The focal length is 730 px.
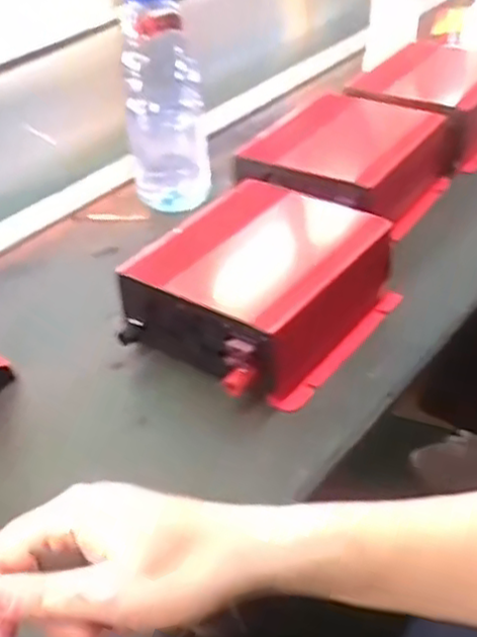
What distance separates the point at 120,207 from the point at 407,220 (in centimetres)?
30.2

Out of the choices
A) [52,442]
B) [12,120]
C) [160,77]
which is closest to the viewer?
[52,442]

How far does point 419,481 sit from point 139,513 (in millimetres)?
1145

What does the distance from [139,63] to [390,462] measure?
930 millimetres

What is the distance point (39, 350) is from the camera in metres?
0.563

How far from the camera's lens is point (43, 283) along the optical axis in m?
0.625

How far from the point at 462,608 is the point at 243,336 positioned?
0.224 m

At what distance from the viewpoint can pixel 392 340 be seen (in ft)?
1.853

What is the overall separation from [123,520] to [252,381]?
0.204 meters

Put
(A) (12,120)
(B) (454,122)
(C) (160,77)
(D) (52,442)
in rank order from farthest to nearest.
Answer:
(A) (12,120) → (B) (454,122) → (C) (160,77) → (D) (52,442)

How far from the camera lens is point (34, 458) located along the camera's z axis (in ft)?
1.664

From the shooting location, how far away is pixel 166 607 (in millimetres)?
290

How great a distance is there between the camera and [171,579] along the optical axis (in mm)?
293

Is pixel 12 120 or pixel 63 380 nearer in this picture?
pixel 63 380

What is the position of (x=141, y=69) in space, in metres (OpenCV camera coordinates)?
(-0.082, -0.210, 0.650)

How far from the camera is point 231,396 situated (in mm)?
510

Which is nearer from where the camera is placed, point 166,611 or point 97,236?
point 166,611

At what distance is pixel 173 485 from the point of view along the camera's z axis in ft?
1.601

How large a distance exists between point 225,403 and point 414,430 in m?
0.920

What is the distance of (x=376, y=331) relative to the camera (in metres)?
0.567

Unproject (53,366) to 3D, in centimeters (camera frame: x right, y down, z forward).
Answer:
(-14.0, 3.7, 55.5)

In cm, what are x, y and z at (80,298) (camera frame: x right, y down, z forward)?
(-13.1, -1.5, 61.6)

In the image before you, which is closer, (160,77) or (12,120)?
(160,77)
